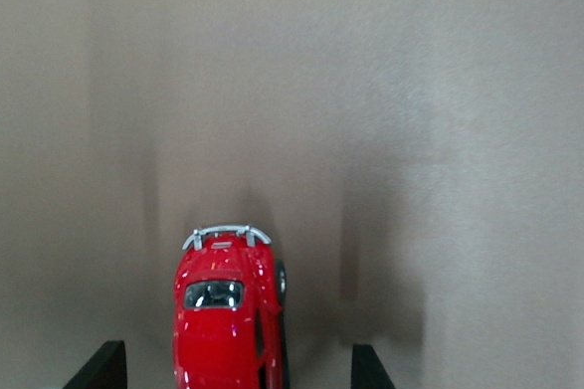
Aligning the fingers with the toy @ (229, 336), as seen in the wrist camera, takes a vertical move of 21 mm up.
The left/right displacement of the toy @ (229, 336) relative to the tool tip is 3 mm to the left.
